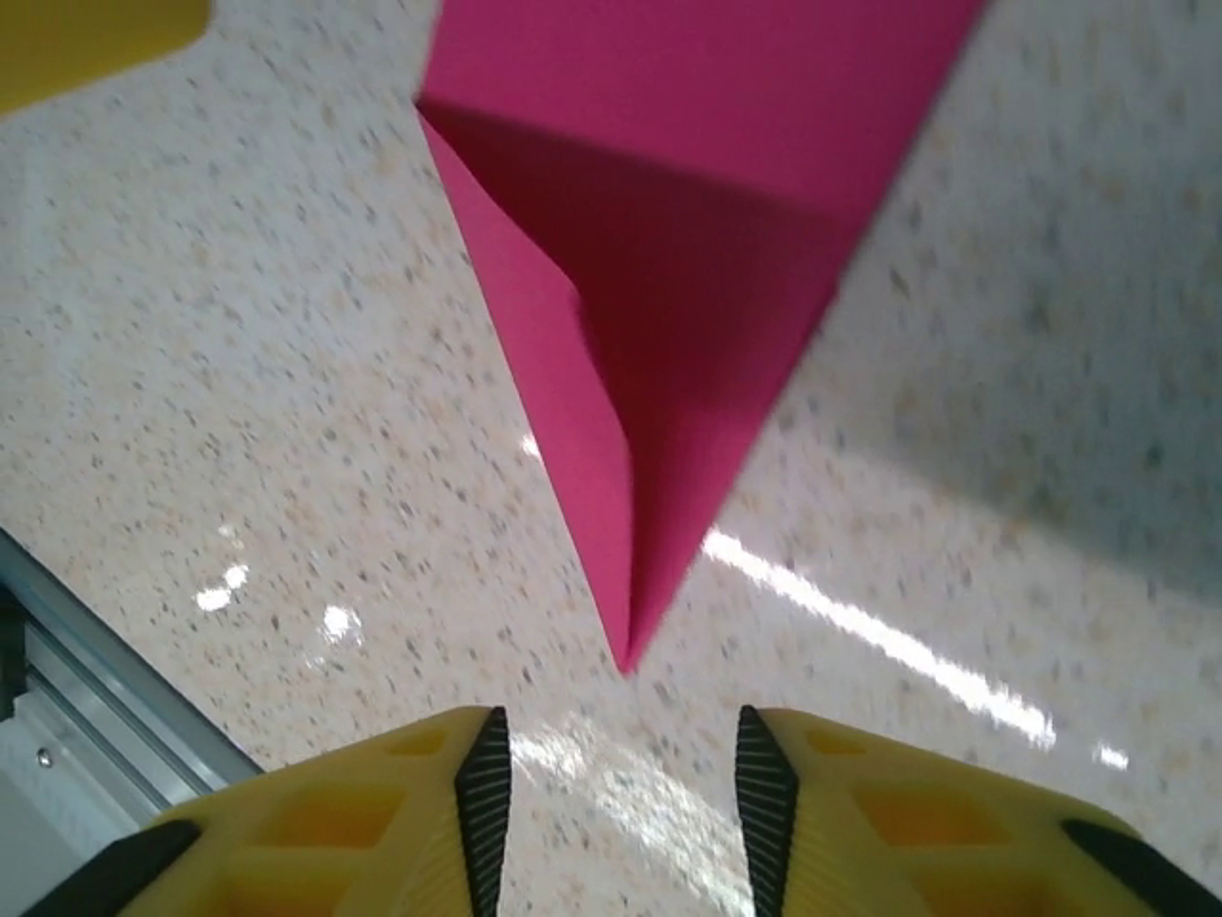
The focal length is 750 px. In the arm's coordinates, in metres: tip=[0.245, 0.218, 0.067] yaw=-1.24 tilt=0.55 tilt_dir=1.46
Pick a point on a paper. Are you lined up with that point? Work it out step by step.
Paper: pixel (669, 170)
Spot straight below the gripper: (775, 579)
Offset right in the picture ≈ -0.021 m
Offset up in the picture ≈ 0.075 m
Picture right, in the arm's axes = (cos(yaw), sin(yaw)) = (cos(-1.24), sin(-1.24)) = (0.325, -0.946)
Picture up, in the arm's axes = (-sin(yaw), cos(yaw)) = (0.946, 0.325)
Move = offset right × picture right + offset up × picture up = -0.021 × (0.325, -0.946) + 0.075 × (0.946, 0.325) = (0.064, 0.044) m
New position = tip + move = (0.245, 0.218) + (0.064, 0.044) = (0.309, 0.262) m
Length of the move = √(0.064² + 0.044²) = 0.078 m
Lined up (within 0.02 m)? 0.078 ≥ 0.02, so no
